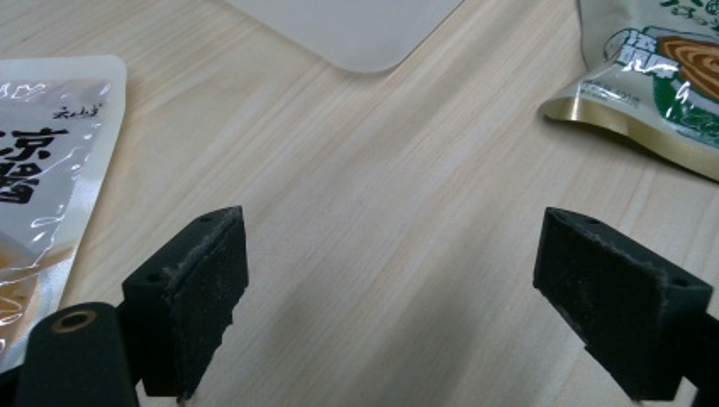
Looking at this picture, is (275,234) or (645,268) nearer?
(645,268)

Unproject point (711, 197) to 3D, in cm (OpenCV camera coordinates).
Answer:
(13.6, -0.2, 14.2)

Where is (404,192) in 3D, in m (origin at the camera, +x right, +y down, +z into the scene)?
(0.017, -0.004, 0.141)

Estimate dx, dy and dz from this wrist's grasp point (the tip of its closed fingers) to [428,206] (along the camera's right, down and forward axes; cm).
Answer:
(1.6, -0.7, 2.6)

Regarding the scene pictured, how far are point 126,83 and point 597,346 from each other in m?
0.195

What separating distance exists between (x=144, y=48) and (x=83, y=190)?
0.079 meters

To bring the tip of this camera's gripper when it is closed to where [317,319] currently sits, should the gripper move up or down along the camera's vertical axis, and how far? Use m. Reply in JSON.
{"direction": "down", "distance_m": 0.030}

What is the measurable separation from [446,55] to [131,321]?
16.5 cm

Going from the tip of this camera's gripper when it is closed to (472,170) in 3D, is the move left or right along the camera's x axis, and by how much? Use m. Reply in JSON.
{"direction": "right", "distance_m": 0.035}

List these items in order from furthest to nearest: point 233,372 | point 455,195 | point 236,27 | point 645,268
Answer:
point 236,27 → point 455,195 → point 233,372 → point 645,268

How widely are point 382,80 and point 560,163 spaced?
0.083 metres

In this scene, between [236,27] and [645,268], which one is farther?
[236,27]

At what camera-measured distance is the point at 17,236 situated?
12.0cm

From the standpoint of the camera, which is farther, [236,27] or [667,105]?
[236,27]

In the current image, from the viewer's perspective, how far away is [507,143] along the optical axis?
15.3 centimetres

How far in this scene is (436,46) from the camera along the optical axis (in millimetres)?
177

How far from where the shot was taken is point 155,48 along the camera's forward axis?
0.567 feet

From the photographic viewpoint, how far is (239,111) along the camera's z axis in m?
0.157

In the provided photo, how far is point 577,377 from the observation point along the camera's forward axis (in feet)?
0.373

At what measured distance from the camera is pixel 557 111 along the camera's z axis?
15.1 cm

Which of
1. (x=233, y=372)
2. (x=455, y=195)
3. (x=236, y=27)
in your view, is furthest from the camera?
(x=236, y=27)

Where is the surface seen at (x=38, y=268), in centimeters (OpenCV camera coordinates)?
(-10.5, 2.1, 11.9)

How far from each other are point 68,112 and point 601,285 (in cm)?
19.3

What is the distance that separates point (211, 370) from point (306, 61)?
5.21 inches

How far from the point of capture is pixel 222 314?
8.1 centimetres

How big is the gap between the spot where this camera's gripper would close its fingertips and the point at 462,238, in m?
0.035

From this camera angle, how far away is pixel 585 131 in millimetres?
156
